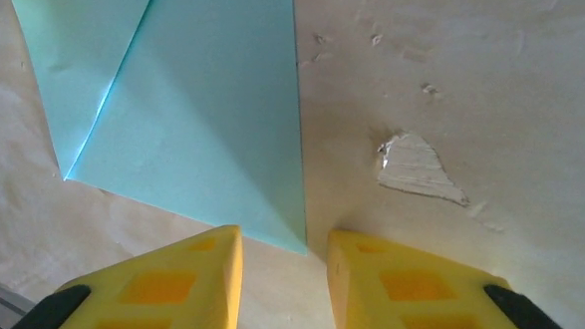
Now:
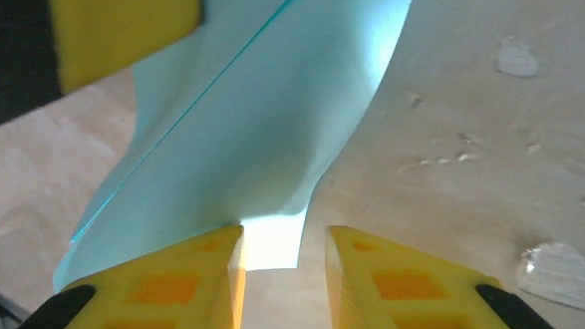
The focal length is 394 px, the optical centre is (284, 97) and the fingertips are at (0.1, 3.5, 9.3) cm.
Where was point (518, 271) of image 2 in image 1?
[376, 167]
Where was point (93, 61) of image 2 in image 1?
out of view
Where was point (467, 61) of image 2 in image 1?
out of view
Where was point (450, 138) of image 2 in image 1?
[306, 39]
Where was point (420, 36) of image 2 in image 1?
out of view
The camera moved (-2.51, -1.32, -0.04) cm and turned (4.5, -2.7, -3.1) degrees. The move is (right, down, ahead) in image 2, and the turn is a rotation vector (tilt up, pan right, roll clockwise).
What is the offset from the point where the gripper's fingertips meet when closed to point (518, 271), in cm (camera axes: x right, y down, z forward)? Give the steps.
Same point in image 1: (376, 167)
Lens distortion: small
Without the rotation = (376, 167) rotated by (-4.5, 2.7, 3.1) degrees = (393, 206)
Shift in x = 393 − 518 = -125 px
Pixels from centre = 393 − 284 = 109 px
Depth = (focal length × move right − pixels from centre × move ahead) ÷ shift = (394 × (-2.51) − 109 × (-0.04)) ÷ (-125) = (-988.94 − (-4.36)) ÷ (-125) = -984.58 ÷ (-125) = 7.9 cm
Right of the camera = (x − centre x) × depth ÷ focal length = (518 − 284) × 7.9 ÷ 394 = 4.7 cm
Down from the camera = (y − centre y) × depth ÷ focal length = (271 − 97) × 7.9 ÷ 394 = 3.5 cm
From the fingertips = (right, down, depth) − fingertips = (4.7, 3.5, 7.9) − (0.1, 3.5, 9.3) = (4.6, 0.0, -1.4) cm
Is that point where the fingertips would close? maybe
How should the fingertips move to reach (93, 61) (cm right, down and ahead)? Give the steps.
Same point in image 1: out of view, so can't triangulate
Depth ≈ 8.0 cm
Right of the camera = (x − centre x) × depth ÷ focal length = (93 − 284) × 8.0 ÷ 394 = -3.9 cm
Down from the camera = (y − centre y) × depth ÷ focal length = (61 − 97) × 8.0 ÷ 394 = -0.7 cm
From the fingertips = (right, down, depth) − fingertips = (-3.9, -0.7, 8.0) − (0.1, 3.5, 9.3) = (-4.0, -4.2, -1.3) cm
Is that point where the fingertips would close? no
